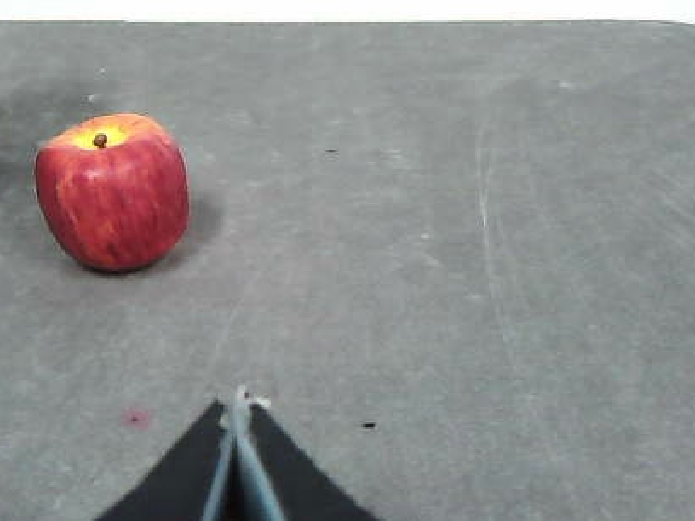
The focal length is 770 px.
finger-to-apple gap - 22.7 cm
